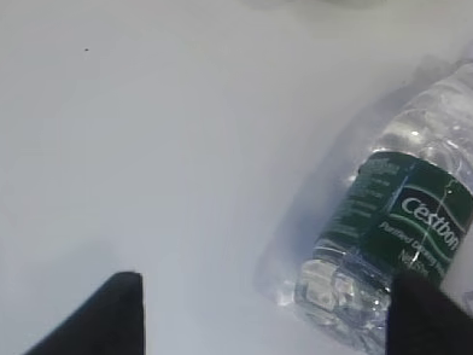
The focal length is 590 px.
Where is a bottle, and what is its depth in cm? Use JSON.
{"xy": [406, 213], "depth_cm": 27.0}
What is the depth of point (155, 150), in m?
0.352
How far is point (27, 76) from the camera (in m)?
0.375
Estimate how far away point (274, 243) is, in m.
0.327
